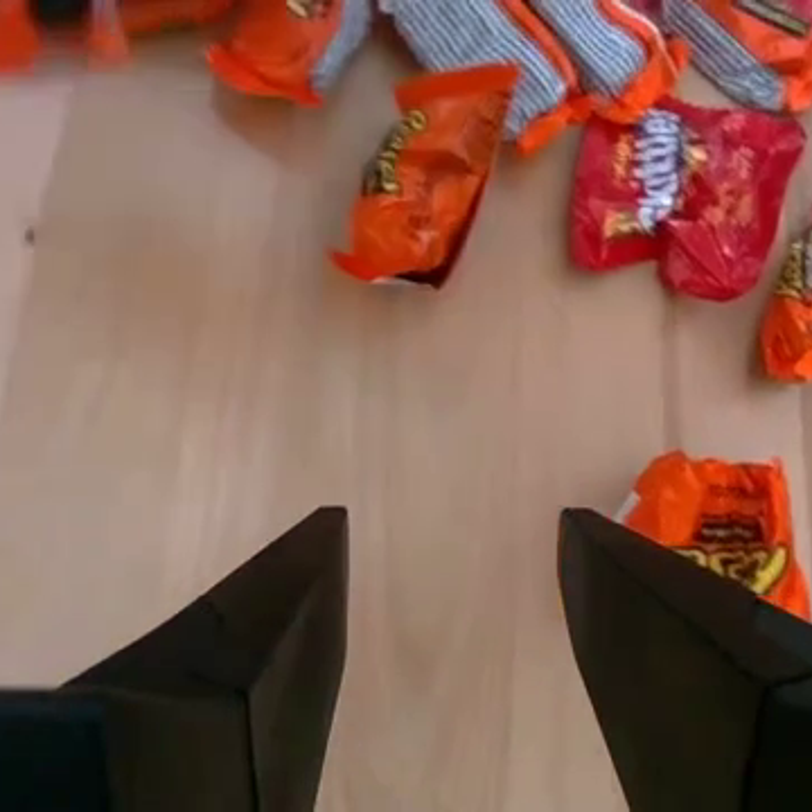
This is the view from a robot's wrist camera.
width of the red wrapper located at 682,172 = 7 centimeters
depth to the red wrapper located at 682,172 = 23 centimeters
